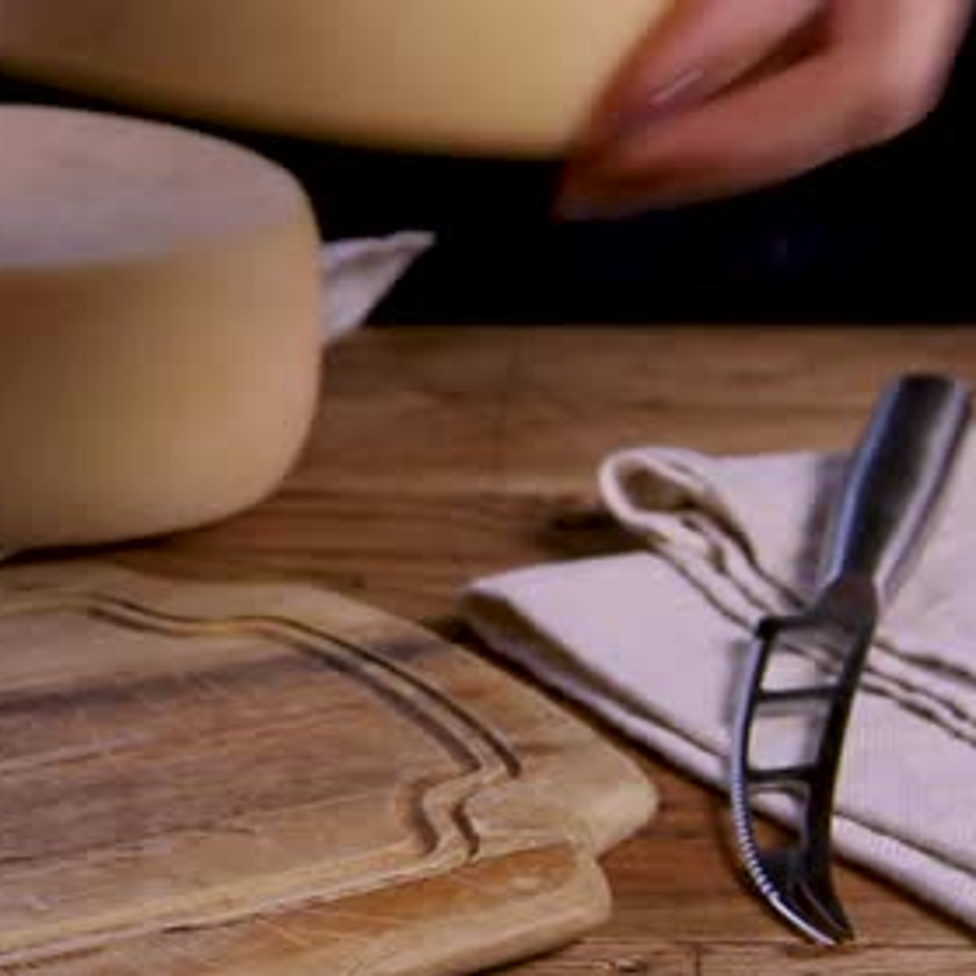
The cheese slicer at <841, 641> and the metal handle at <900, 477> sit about 5.9 centimetres from each other.
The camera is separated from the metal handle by 84.9 centimetres.
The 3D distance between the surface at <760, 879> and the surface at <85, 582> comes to 18.3 centimetres.
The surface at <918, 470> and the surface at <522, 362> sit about 16.1 centimetres from each other.
